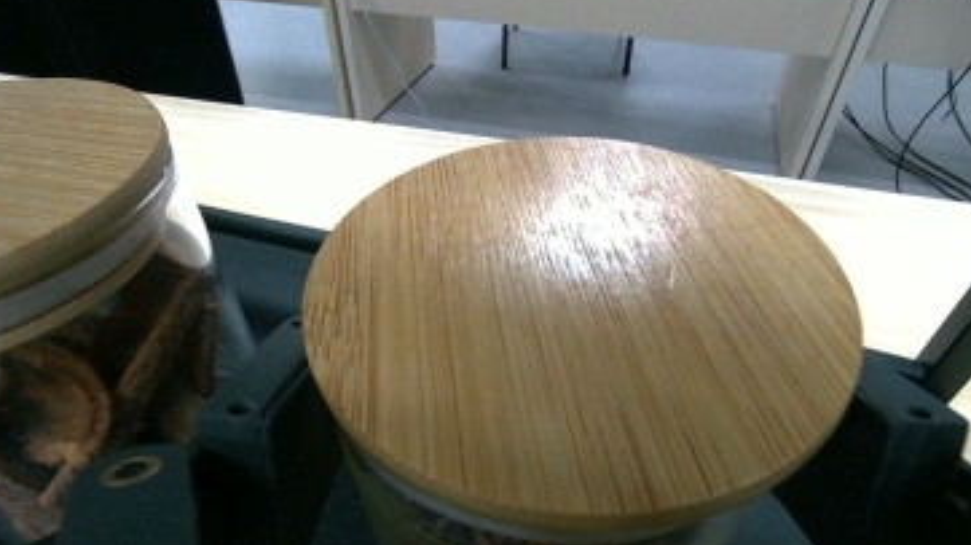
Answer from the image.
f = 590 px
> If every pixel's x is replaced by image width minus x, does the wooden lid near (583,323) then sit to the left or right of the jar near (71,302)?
left
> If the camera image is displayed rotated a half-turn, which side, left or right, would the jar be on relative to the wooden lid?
right
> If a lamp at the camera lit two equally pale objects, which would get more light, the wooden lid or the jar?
the wooden lid
